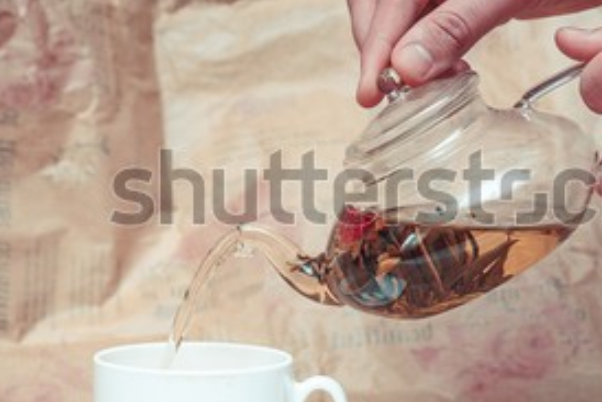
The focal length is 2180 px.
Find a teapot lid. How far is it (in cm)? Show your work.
Position in the image: (411, 121)
Opposite edges: (350, 168), (477, 75)
Span in the image = sqrt((477 - 350)^2 + (168 - 75)^2) = 157 px
Physical span ≈ 6.5 cm
Depth = focal length * physical span / span in the image = 2180 * 6.5 / 157 = 90.3 cm
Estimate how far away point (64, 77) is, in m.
1.284
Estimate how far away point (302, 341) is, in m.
1.206
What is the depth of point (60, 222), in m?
1.267
